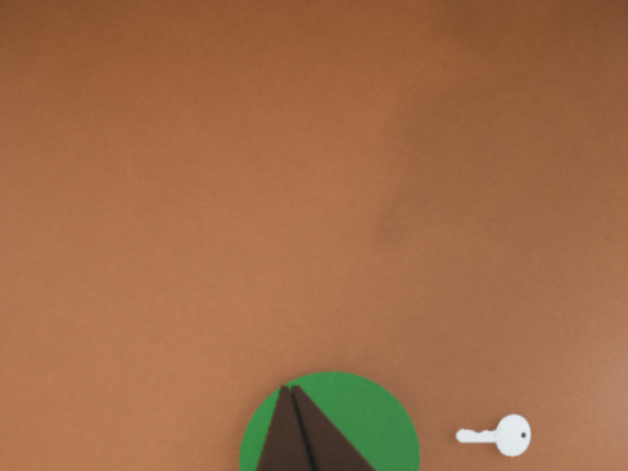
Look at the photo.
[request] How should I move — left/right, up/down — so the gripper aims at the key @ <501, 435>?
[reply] The in-plane displacement between the gripper axis and the key @ <501, 435> amounts to 13.7cm right and 6.4cm down.
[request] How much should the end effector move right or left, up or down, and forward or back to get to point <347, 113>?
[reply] The arm brings its fingertips to point <347, 113> by translating the gripper 5.9cm right, 14.4cm up and 19.3cm forward.
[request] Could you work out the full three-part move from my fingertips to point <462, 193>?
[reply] Expressed in the hand's own frame, the displacement to point <462, 193> is 13.6cm right, 8.4cm up and 15.8cm forward.
